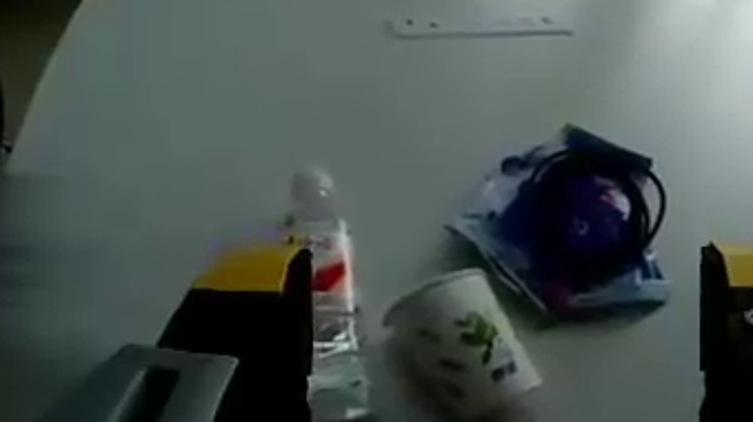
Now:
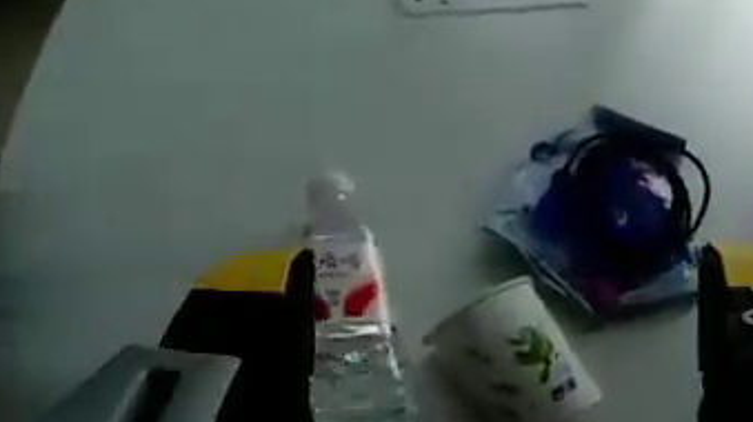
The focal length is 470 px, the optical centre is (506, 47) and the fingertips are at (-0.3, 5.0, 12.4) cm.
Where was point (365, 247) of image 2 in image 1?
[338, 234]
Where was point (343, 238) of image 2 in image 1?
[320, 226]
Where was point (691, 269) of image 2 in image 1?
[649, 276]
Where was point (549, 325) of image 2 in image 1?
[497, 314]
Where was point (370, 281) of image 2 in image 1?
[338, 263]
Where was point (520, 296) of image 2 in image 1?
[470, 286]
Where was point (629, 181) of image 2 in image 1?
[593, 195]
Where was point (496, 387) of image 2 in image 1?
[442, 363]
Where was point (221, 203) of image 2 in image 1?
[214, 194]
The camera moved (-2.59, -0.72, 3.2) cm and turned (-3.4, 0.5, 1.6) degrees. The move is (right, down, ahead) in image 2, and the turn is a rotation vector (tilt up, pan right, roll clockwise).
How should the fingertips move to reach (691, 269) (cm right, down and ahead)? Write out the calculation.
Same point in image 1: (649, 276)
Lens distortion: too large to triangulate
Depth by eye ≈ 29.1 cm
Right of the camera ≈ 13.3 cm
Down from the camera ≈ 16.0 cm
Offset = (right, down, depth) - fingertips = (13.3, 16.0, 29.1) - (-0.3, 5.0, 12.4) = (13.6, 11.0, 16.7) cm
Between the fingers? no
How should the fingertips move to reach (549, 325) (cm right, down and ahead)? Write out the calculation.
Same point in image 1: (497, 314)
Lens distortion: too large to triangulate
Depth by eye ≈ 21.0 cm
Right of the camera ≈ 2.2 cm
Down from the camera ≈ 14.3 cm
Offset = (right, down, depth) - fingertips = (2.2, 14.3, 21.0) - (-0.3, 5.0, 12.4) = (2.5, 9.3, 8.6) cm
Between the fingers? no
